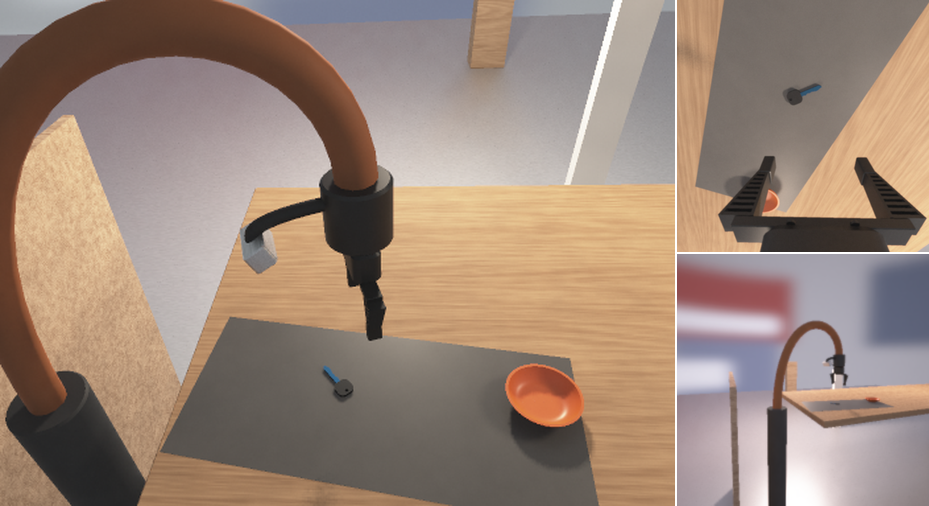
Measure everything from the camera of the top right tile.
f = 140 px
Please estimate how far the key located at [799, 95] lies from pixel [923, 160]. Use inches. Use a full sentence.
The straight-line distance between the key located at [799, 95] and pixel [923, 160] is 10.1 in.
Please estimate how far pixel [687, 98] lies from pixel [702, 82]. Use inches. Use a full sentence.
The straight-line distance between pixel [687, 98] and pixel [702, 82] is 1.5 in.
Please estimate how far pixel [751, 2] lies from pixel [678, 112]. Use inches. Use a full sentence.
The straight-line distance between pixel [751, 2] and pixel [678, 112] is 7.6 in.
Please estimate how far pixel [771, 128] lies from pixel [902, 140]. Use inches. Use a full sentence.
The straight-line distance between pixel [771, 128] and pixel [902, 140] is 8.7 in.
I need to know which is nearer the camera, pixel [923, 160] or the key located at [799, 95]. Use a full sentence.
Between pixel [923, 160] and the key located at [799, 95], the one closer to the camera is the key located at [799, 95].
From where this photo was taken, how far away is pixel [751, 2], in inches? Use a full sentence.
Pixel [751, 2] is at a depth of 6.4 in.
